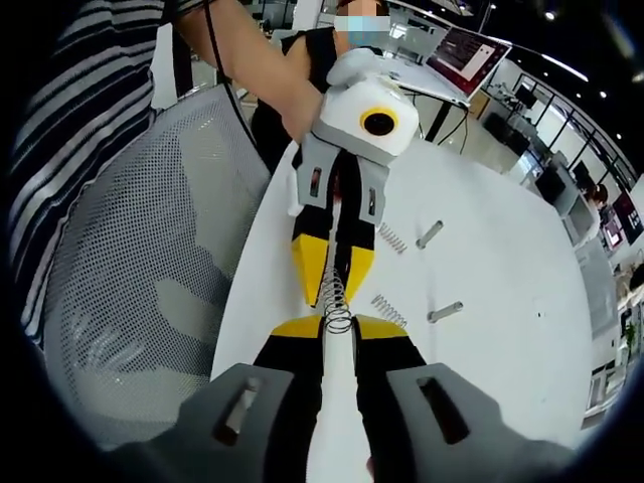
distance from camera to pixel 304,185:
16.1 centimetres.
distance from camera to pixel 445,285:
28.6 centimetres.
distance from camera to pixel 183,315:
18.0 centimetres.
distance from camera to pixel 421,87:
42.1 centimetres.
